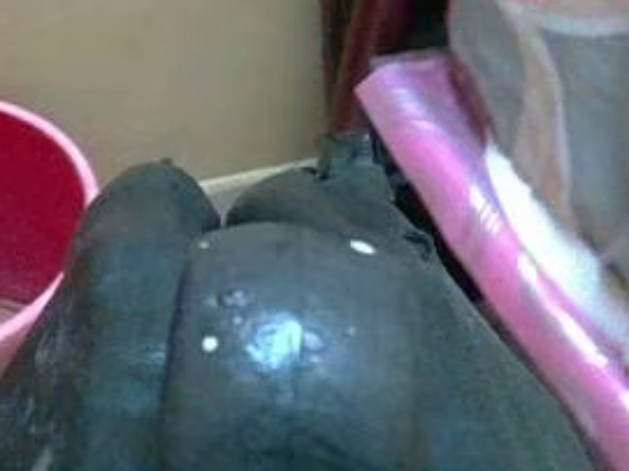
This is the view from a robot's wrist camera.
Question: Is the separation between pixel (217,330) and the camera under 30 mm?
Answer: nope

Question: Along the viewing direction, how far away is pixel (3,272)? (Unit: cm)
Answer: 86 cm

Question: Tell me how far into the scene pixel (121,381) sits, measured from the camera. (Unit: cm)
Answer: 6 cm

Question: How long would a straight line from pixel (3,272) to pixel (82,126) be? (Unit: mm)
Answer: 155 mm

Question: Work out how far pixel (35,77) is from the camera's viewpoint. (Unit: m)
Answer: 0.80 m

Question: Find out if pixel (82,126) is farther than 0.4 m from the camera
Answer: yep

